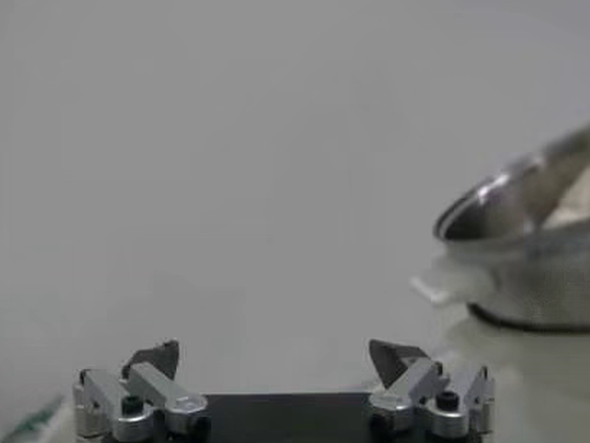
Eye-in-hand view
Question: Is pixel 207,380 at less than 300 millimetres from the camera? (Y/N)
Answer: N.

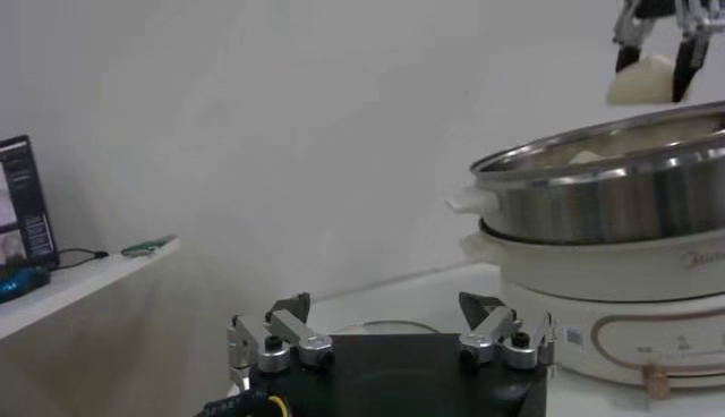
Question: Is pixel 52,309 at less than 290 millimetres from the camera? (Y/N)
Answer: N.

